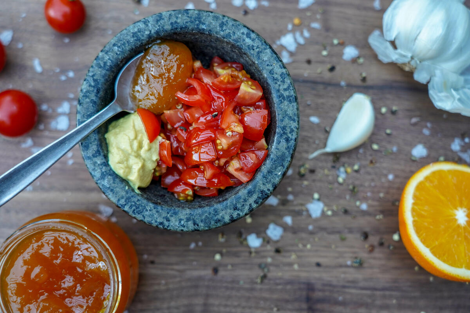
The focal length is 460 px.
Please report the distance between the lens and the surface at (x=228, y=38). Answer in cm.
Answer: Estimated at 23.6 cm.
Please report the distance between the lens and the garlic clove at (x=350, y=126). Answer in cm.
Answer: Estimated at 28.6 cm.
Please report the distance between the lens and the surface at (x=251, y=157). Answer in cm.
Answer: Estimated at 23.7 cm.
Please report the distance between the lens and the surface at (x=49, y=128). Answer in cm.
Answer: Estimated at 29.0 cm.
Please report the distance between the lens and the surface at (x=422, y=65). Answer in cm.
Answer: Estimated at 28.9 cm.
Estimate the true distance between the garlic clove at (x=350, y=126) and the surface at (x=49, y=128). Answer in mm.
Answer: ~189 mm
